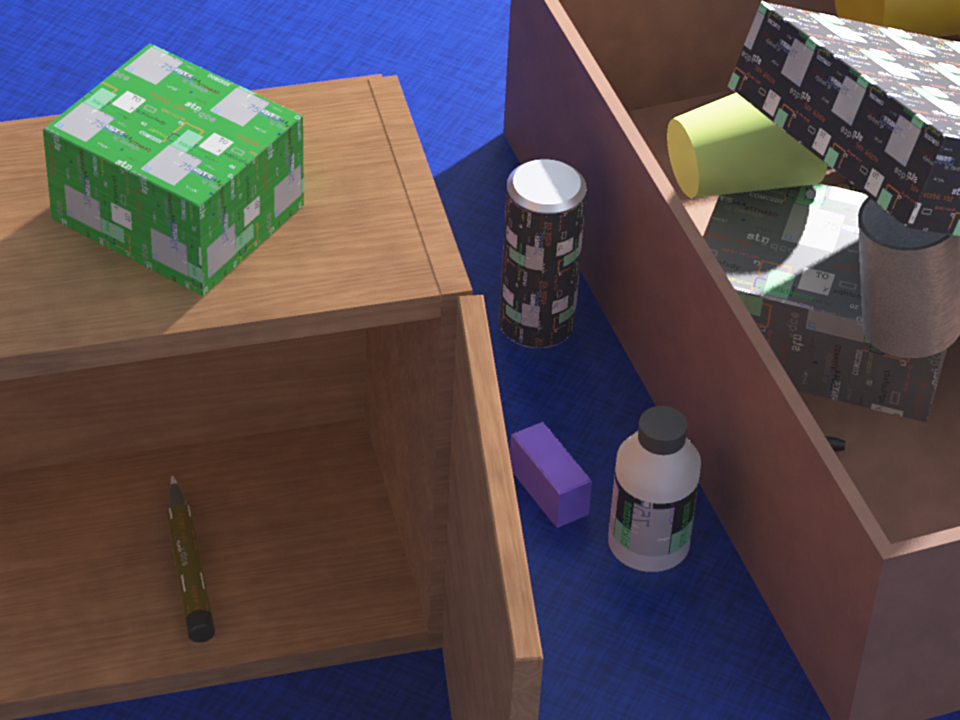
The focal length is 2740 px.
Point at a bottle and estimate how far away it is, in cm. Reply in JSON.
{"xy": [654, 493], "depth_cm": 170.6}
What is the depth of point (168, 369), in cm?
174.6
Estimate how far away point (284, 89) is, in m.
1.609
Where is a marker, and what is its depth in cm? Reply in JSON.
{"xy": [189, 567], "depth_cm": 170.2}
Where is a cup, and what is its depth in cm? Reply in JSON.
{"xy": [736, 151], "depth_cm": 185.0}
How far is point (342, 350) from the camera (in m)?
1.772
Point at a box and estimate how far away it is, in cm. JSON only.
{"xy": [175, 168], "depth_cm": 145.5}
